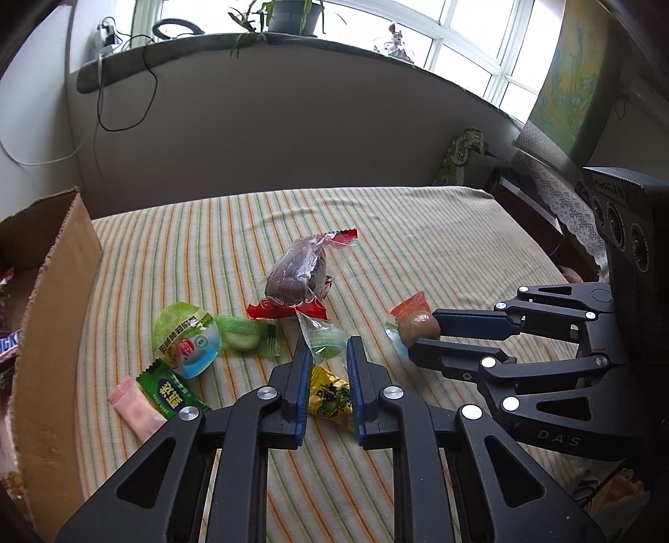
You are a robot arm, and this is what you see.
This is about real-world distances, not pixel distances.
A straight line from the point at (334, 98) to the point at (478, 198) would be 0.41 meters long.
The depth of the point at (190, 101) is 0.39 meters.
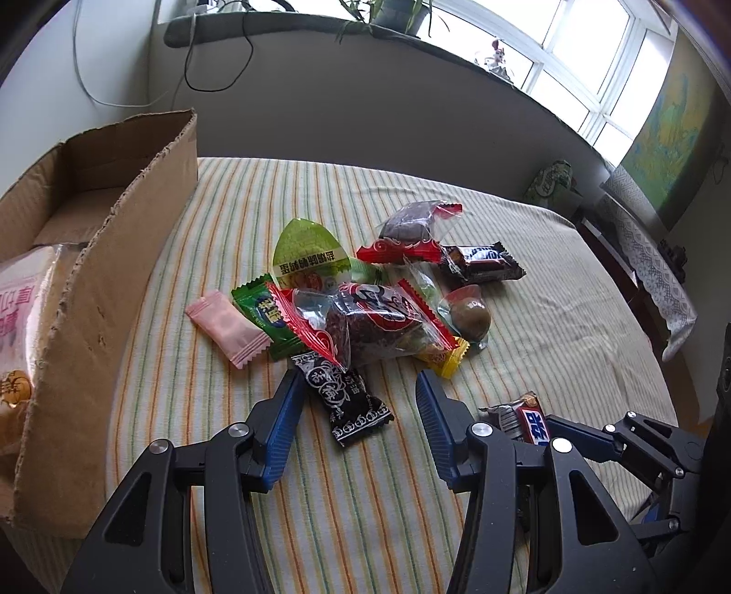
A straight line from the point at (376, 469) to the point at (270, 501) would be 0.05 meters long.
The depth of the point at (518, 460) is 0.06 meters.
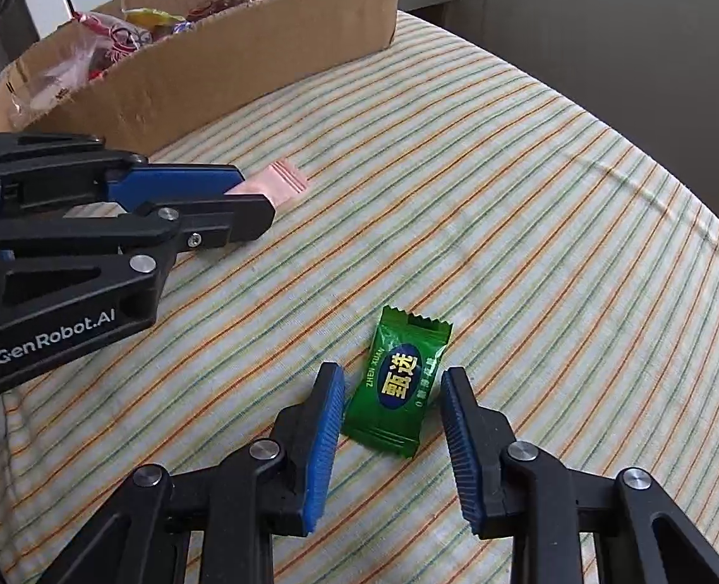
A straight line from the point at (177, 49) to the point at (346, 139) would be 0.09 meters long.
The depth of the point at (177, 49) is 0.14 meters.
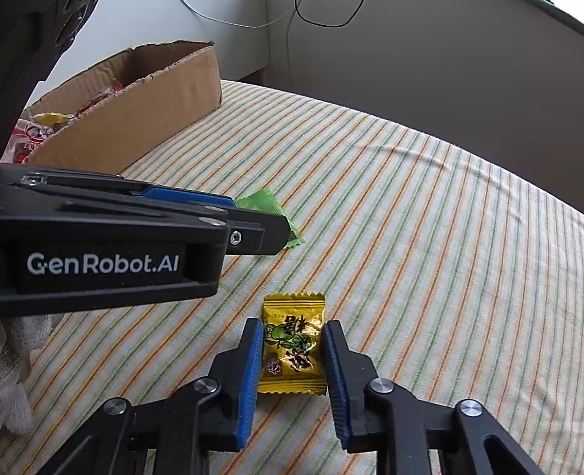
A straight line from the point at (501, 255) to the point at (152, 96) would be 0.25 meters long.
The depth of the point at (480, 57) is 0.39 meters.
